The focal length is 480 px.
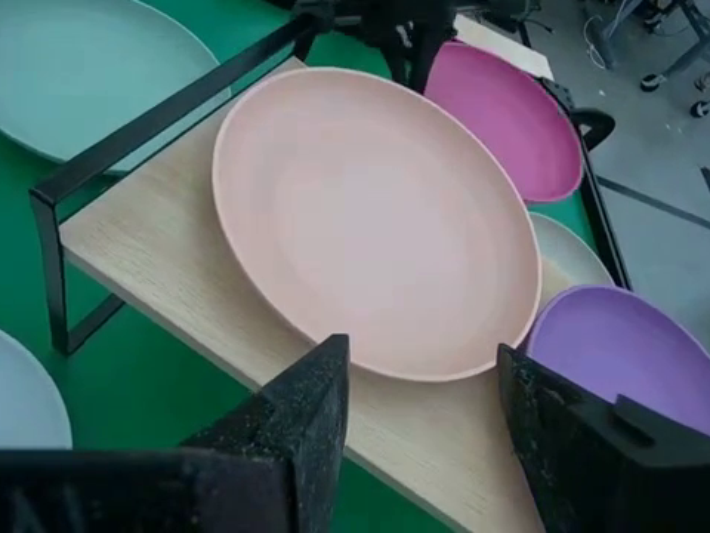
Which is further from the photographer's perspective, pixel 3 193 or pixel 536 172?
pixel 536 172

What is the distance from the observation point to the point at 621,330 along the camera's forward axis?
0.318 meters

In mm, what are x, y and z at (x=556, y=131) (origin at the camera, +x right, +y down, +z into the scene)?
(209, -140, 490)

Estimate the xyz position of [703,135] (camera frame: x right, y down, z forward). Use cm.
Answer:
(242.7, -91.2, 324.7)

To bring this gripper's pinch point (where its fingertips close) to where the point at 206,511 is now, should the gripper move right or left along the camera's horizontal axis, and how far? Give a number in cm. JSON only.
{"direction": "left", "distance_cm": 2.6}

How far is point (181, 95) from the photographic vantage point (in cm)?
22.9

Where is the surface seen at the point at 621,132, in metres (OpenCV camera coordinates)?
(1.552, -0.777, 2.732)

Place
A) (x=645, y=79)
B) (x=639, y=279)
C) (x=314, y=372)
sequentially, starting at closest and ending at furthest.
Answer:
(x=314, y=372) → (x=639, y=279) → (x=645, y=79)

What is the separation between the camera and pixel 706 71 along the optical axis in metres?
3.459

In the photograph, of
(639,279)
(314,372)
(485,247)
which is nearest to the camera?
(314,372)

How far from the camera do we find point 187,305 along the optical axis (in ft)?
0.692

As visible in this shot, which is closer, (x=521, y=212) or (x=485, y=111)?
(x=521, y=212)

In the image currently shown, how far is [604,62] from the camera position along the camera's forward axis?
3118mm

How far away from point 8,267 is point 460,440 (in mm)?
305

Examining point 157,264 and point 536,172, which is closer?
point 157,264

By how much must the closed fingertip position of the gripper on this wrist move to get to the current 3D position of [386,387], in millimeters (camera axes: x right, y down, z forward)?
(2, 39, 124)

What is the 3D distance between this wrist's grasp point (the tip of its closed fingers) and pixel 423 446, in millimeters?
136

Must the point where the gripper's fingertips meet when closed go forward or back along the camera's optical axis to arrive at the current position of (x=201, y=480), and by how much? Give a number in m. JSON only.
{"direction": "back", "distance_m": 0.070}

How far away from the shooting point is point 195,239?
22.7 cm

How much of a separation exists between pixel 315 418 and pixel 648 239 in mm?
2665

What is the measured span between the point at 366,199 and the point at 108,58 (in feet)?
0.955

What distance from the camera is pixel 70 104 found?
15.05 inches

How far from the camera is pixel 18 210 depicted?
1.113 feet

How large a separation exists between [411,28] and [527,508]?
0.350 metres

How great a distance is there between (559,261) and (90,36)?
1.721ft

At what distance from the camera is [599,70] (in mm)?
3028

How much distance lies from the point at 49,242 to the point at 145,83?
276 mm
